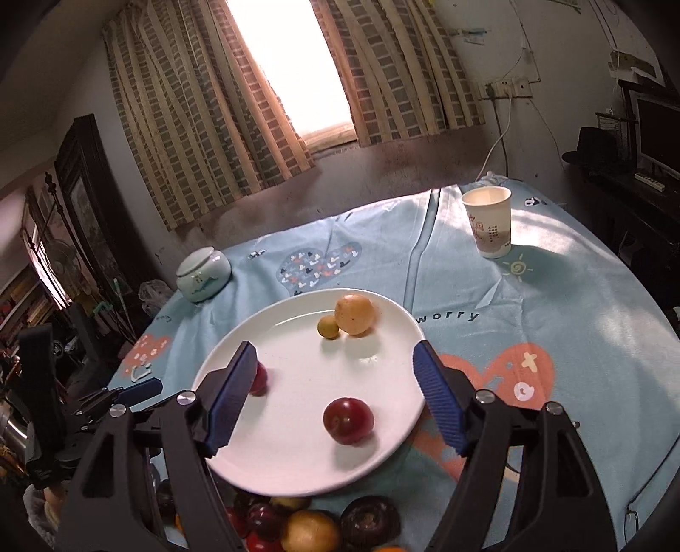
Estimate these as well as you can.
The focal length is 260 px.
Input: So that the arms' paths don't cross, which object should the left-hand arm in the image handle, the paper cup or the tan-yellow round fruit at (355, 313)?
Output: The tan-yellow round fruit.
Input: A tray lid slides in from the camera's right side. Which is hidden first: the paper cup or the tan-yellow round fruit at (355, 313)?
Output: The paper cup.
